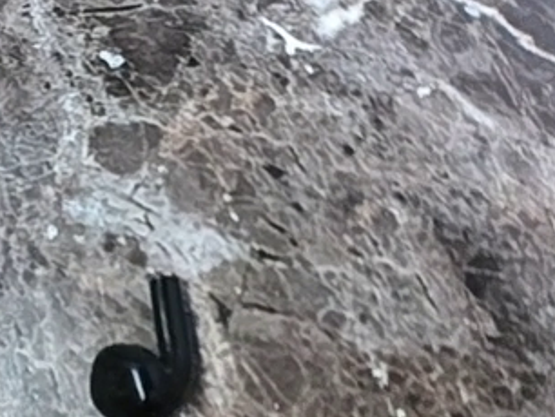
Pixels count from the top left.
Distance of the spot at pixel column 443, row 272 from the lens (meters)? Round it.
0.12 meters from the camera.
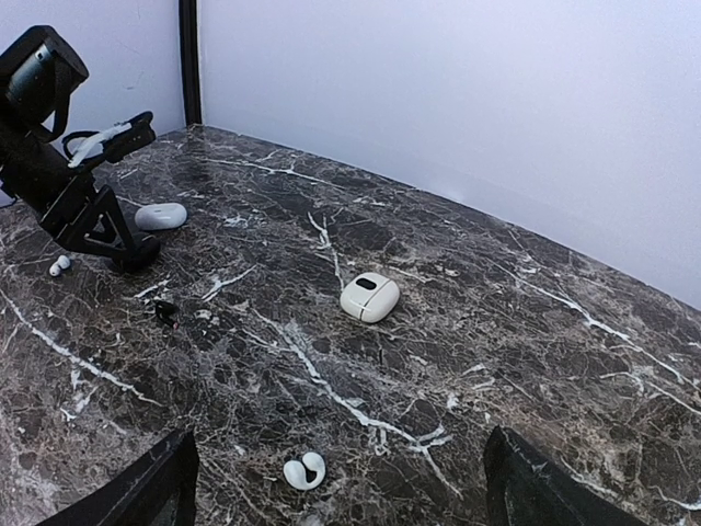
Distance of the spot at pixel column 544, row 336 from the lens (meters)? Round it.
0.33 meters from the camera.
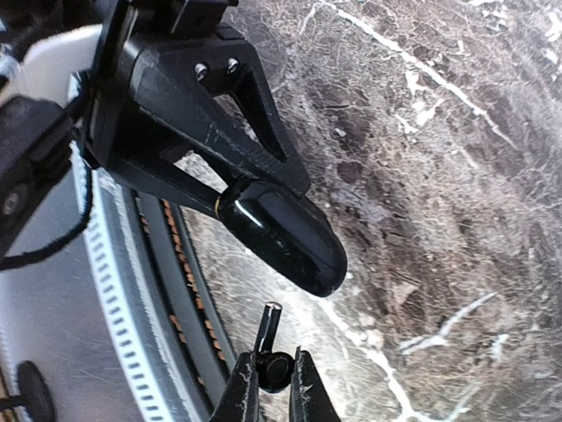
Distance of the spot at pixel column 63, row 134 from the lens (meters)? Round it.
0.08 meters from the camera.
